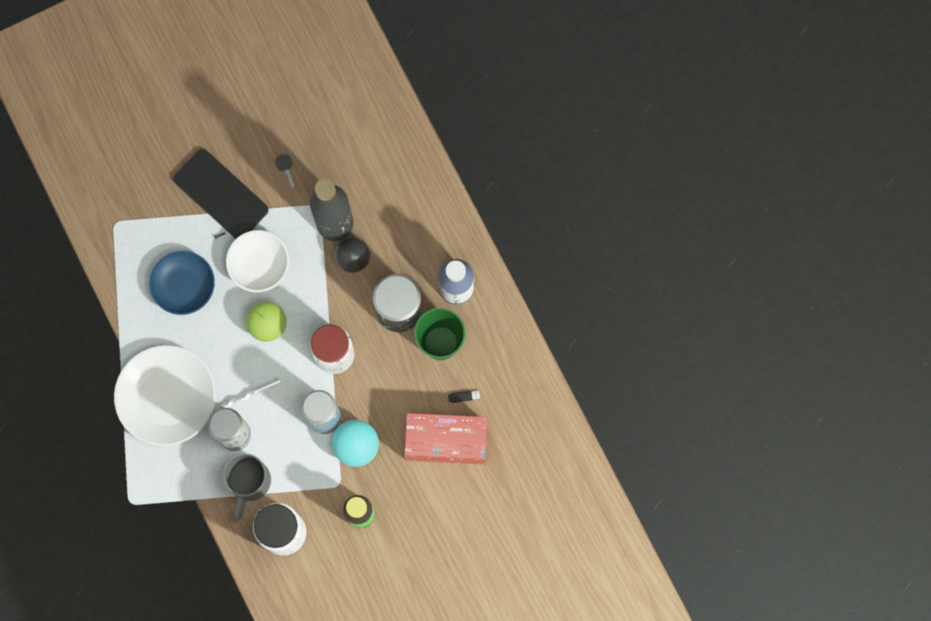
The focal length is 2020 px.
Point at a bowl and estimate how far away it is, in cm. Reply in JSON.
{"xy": [257, 261], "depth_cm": 324.3}
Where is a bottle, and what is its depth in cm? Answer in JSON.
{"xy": [331, 211], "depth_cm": 309.3}
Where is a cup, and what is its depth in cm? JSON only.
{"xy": [440, 333], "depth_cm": 322.2}
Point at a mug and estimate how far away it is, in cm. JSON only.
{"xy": [246, 480], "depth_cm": 317.9}
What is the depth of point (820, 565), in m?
3.832
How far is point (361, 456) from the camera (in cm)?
312.6
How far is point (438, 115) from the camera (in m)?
3.995
